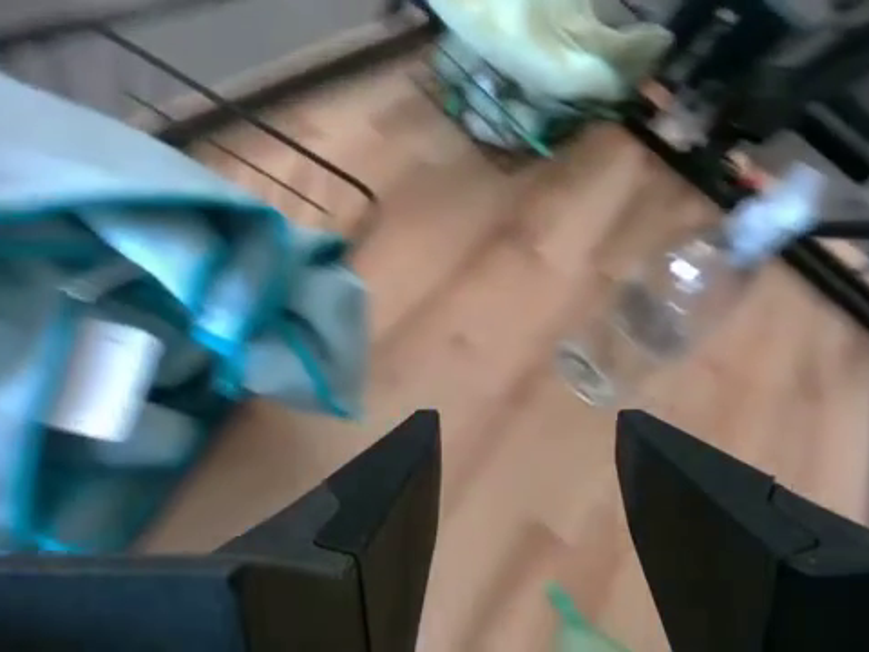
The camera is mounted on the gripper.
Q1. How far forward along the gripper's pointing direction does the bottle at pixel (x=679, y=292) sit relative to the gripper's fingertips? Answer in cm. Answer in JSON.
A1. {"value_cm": 31.0}

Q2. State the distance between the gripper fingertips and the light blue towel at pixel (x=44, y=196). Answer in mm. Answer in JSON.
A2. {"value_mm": 218}

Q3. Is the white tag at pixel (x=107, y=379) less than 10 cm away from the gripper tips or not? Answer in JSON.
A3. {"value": false}

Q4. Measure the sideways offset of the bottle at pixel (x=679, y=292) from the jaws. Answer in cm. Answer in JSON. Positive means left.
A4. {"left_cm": -13.4}

